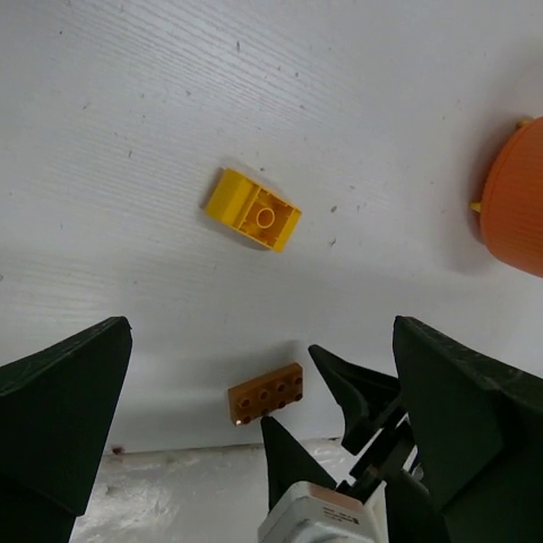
For alignment with the small yellow plastic brick at (241, 203), the direction of travel is left.
The gap between the jaw tips and the orange-brown lego is about 21.1 cm.
Looking down the gripper's axis, the fingertips are behind the small yellow plastic brick at (241, 203) by 12.3 cm.
